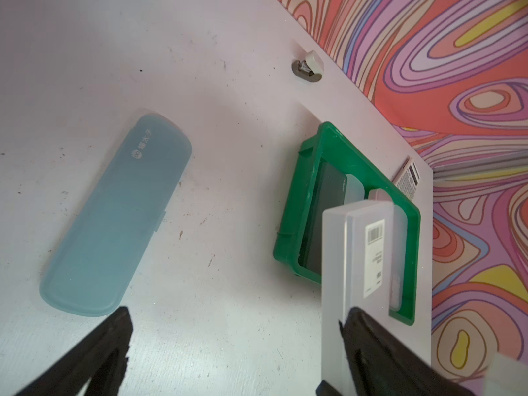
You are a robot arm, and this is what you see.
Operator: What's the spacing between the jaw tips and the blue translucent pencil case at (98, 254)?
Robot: 19.7 centimeters
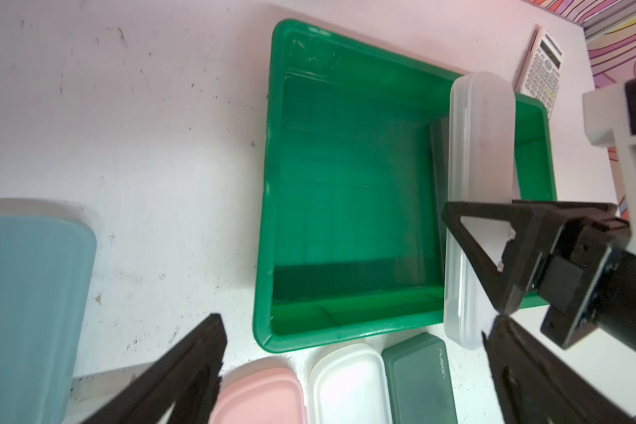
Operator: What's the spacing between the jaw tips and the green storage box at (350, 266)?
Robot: 19.5 centimeters
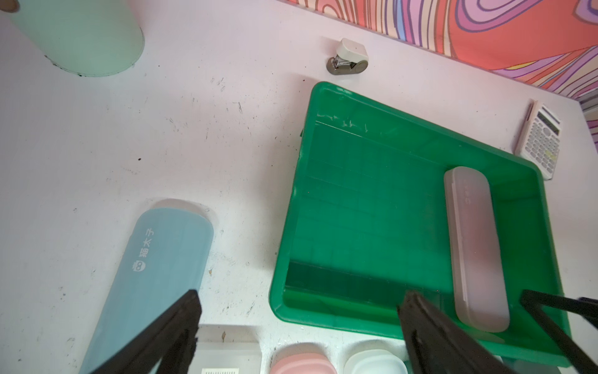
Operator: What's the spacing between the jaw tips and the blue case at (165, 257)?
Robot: 17.7 centimeters
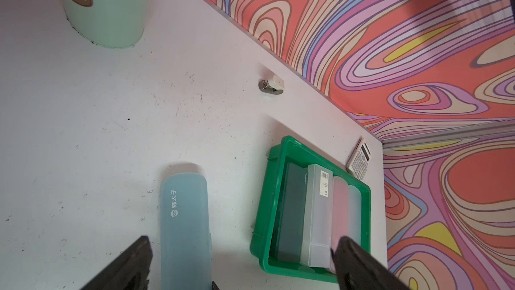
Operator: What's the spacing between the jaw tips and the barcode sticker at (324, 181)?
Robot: 44.7 centimeters
